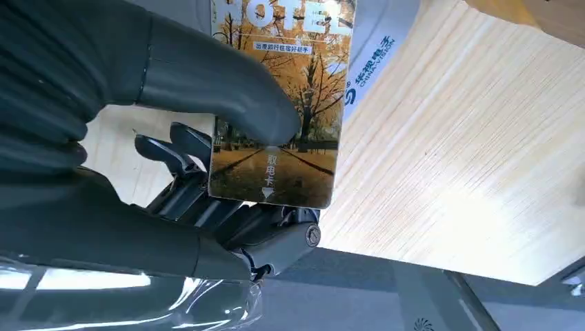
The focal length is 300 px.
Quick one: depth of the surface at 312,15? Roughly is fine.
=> 10 cm
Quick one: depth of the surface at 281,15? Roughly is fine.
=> 10 cm
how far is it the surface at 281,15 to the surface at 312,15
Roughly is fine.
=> 1 cm
